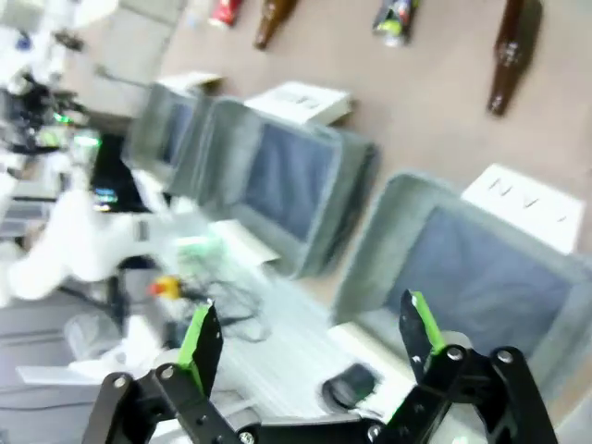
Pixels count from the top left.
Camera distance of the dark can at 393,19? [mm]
408 millimeters

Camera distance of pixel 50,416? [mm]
1756 millimeters

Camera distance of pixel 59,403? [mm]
1888 millimeters

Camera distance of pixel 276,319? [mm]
803 millimeters

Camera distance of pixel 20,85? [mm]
431 millimeters

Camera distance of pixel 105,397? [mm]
82 millimeters

